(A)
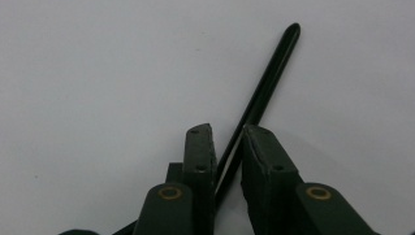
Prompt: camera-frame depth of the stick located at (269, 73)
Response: Close to 123mm.

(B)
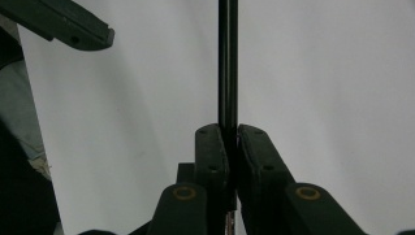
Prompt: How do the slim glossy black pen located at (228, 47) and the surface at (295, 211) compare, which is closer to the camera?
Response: Pretty sure it's the surface at (295, 211).

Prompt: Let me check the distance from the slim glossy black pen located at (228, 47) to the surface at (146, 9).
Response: I'd say 154mm.

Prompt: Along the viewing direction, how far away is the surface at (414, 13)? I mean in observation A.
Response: The depth is 140mm.

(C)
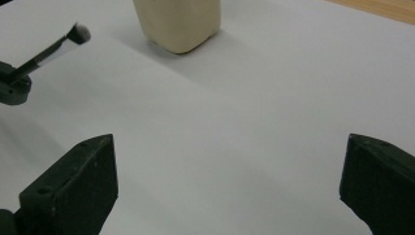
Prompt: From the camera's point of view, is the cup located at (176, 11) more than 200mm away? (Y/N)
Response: Y.

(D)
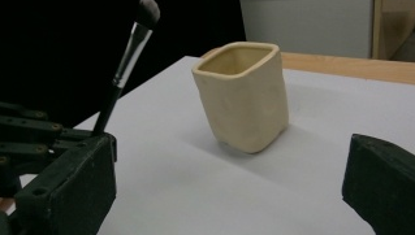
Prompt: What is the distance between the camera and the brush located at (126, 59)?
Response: About 164mm from the camera.

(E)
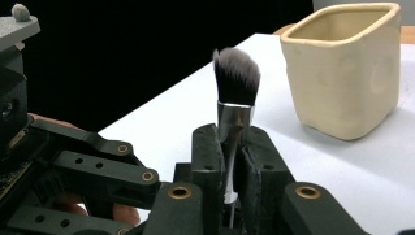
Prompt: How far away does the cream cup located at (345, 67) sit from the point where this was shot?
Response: It's roughly 230mm from the lens.

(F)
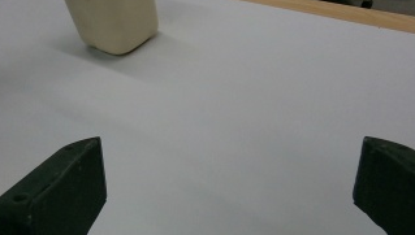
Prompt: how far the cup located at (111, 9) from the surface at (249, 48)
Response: roughly 156mm

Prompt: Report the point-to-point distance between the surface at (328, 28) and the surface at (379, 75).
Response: About 104mm.

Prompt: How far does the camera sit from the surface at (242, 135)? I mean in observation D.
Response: I'd say 317mm.

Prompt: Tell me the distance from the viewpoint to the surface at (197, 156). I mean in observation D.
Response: The camera is 363mm from the surface at (197, 156).

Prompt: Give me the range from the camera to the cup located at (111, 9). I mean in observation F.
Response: The cup located at (111, 9) sits about 293mm away.

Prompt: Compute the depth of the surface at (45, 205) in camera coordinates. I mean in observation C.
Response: The depth is 59mm.

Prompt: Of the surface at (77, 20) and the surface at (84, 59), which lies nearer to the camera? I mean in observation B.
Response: Going with the surface at (77, 20).

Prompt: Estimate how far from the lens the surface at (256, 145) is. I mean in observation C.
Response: 244mm from the camera.

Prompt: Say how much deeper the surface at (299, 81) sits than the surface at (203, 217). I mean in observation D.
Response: Approximately 165mm.

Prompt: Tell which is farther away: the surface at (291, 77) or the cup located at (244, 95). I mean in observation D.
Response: I think the surface at (291, 77).

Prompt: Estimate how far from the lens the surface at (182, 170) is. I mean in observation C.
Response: It's about 235mm away.

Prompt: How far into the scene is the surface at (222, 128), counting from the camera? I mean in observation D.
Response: Maybe 338mm.

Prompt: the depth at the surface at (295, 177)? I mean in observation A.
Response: The depth is 71mm.

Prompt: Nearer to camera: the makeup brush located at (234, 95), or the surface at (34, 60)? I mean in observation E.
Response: The nearer one is the makeup brush located at (234, 95).

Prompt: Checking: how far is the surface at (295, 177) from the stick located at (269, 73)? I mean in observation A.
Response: 63mm

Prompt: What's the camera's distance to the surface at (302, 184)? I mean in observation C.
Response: Depth: 217mm.

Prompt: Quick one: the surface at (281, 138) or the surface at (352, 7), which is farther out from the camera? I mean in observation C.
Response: That would be the surface at (352, 7).

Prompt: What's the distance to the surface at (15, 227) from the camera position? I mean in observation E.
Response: 102mm.

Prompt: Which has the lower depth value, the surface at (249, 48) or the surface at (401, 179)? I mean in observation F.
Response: The surface at (401, 179) is the nearer one.

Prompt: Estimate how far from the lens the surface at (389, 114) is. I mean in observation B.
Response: Roughly 177mm.

